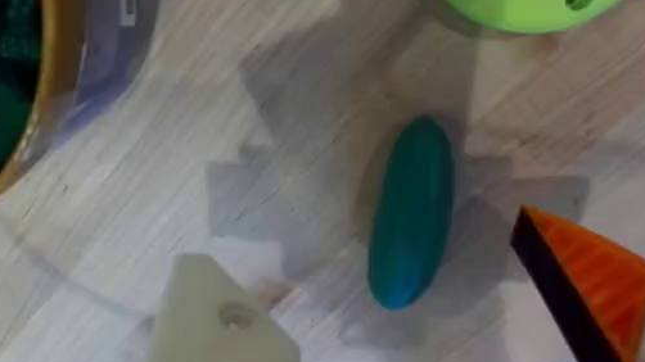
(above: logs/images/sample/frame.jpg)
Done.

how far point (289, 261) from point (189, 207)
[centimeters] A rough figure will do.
6

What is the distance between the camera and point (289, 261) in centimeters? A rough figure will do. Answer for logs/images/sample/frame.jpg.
23

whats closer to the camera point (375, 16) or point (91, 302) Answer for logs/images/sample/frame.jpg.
point (375, 16)

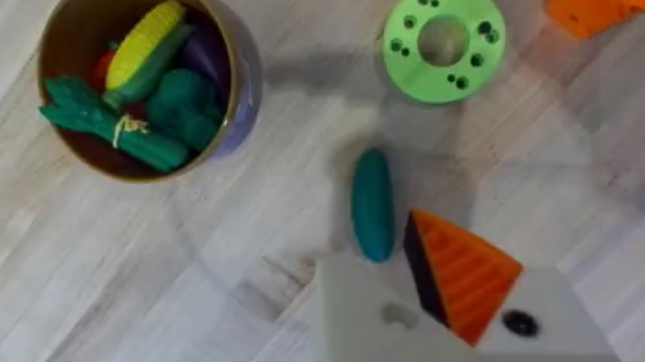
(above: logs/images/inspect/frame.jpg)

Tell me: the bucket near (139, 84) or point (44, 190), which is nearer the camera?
bucket near (139, 84)

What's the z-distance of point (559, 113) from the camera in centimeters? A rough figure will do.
38

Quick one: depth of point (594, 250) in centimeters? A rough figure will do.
38

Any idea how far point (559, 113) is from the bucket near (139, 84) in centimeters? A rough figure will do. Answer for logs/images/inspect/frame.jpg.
31

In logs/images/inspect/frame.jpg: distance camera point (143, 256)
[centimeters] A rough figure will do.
42

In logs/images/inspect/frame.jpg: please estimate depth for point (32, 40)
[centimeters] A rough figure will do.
41

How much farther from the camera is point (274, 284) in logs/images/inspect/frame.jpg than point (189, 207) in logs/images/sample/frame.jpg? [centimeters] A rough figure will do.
19

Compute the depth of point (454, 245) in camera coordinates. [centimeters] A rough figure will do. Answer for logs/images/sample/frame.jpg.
24

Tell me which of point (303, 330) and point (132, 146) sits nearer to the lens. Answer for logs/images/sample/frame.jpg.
point (132, 146)

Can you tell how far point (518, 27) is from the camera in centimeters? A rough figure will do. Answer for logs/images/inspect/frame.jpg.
37

